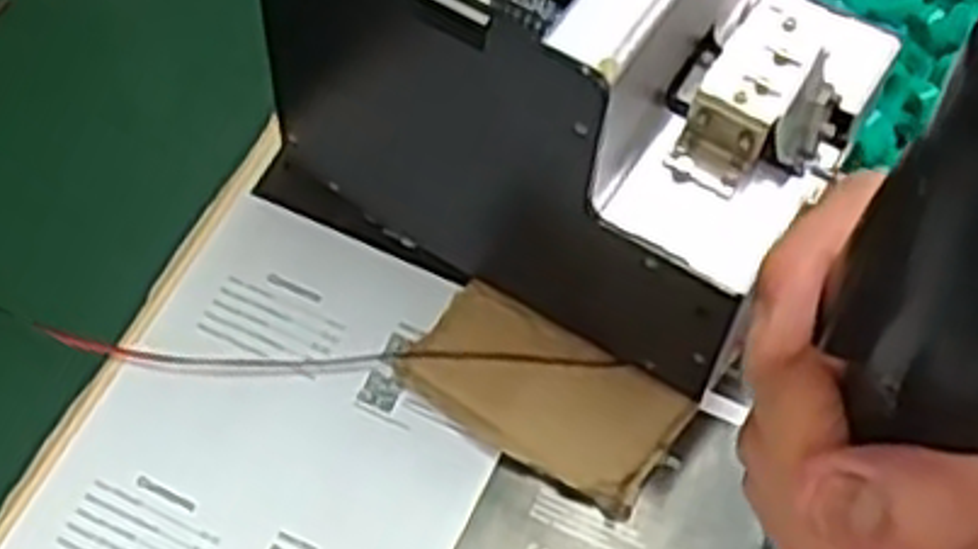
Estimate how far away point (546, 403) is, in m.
0.482
